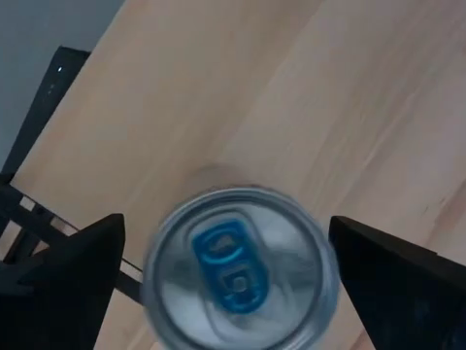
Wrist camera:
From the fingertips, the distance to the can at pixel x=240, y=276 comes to 0.03 m.
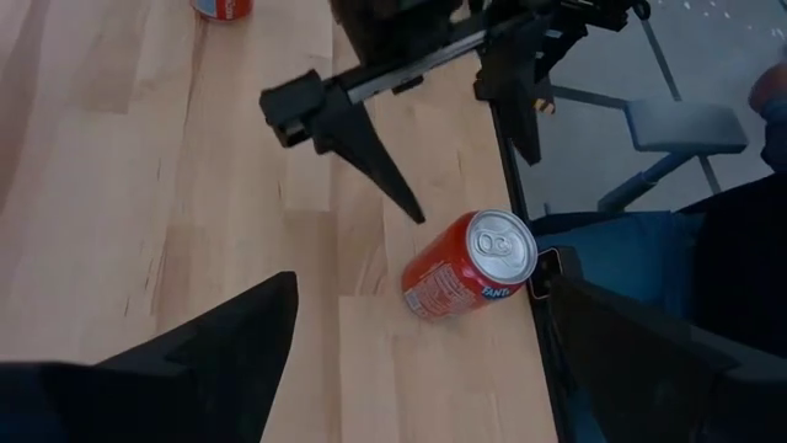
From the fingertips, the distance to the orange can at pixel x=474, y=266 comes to 0.16 m.
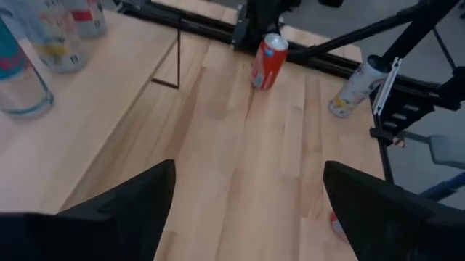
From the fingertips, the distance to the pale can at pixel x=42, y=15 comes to 0.31 m.
